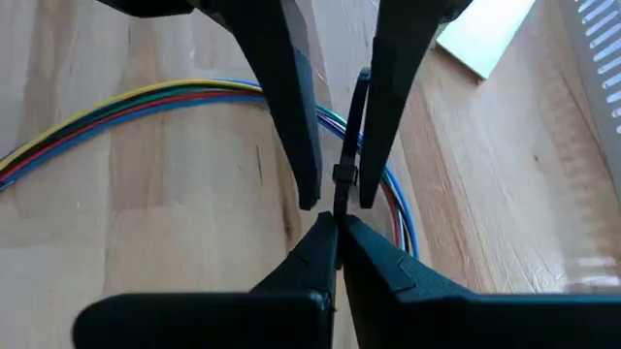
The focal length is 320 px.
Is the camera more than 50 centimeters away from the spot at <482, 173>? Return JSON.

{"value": false}

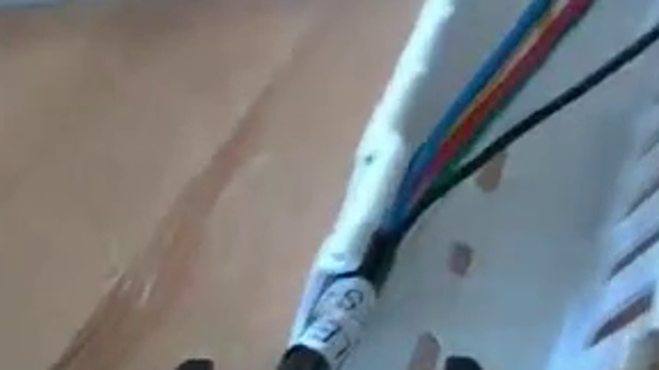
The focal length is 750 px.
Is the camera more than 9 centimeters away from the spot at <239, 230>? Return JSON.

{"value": true}

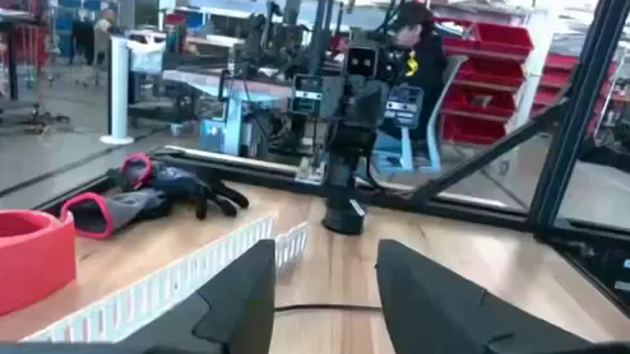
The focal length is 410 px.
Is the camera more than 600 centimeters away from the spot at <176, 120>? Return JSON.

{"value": false}

